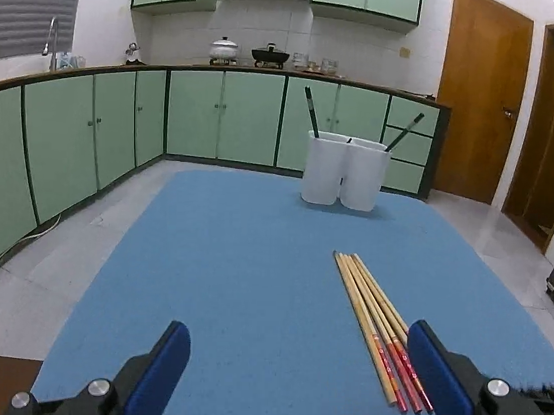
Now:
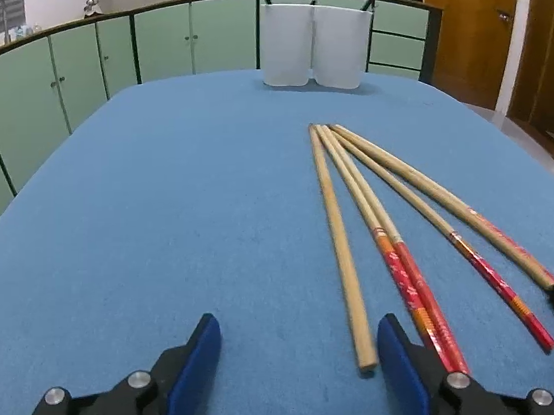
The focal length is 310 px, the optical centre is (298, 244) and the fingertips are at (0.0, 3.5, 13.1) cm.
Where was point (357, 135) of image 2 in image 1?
[366, 269]
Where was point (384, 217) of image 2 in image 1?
[381, 328]
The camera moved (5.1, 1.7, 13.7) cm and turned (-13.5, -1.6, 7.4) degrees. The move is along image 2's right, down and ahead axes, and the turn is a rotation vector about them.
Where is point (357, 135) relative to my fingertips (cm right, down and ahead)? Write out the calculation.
Same point in image 1: (366, 269)
Lens distortion: too large to triangulate
Depth by eye: about 25.4 cm
Right of the camera: about 5.1 cm
Down from the camera: about -9.5 cm
Offset = (right, down, depth) - fingertips = (5.1, -9.5, 25.4) - (0.0, 3.5, 13.1) = (5.1, -13.0, 12.3) cm
Between the fingers? no
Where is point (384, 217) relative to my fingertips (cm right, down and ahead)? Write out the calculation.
Same point in image 1: (381, 328)
Lens distortion: too large to triangulate
Depth by eye: about 17.4 cm
Right of the camera: about 5.0 cm
Down from the camera: about -1.6 cm
Offset = (right, down, depth) - fingertips = (5.0, -1.6, 17.4) - (0.0, 3.5, 13.1) = (5.0, -5.1, 4.3) cm
Between the fingers? no
